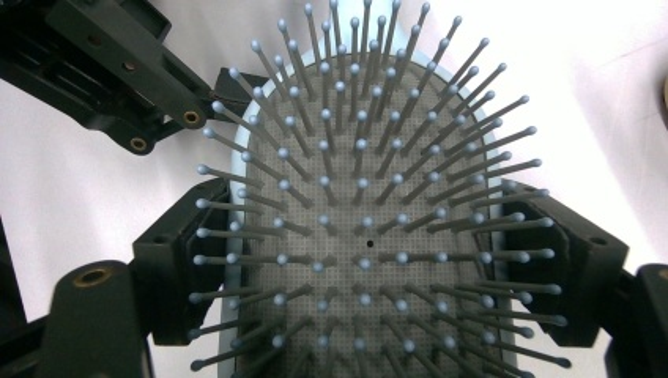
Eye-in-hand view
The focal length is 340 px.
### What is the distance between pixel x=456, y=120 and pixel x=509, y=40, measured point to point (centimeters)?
10.6 centimeters

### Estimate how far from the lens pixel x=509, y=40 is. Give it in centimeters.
15.8 centimeters

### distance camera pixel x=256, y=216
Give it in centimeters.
8.3 centimeters

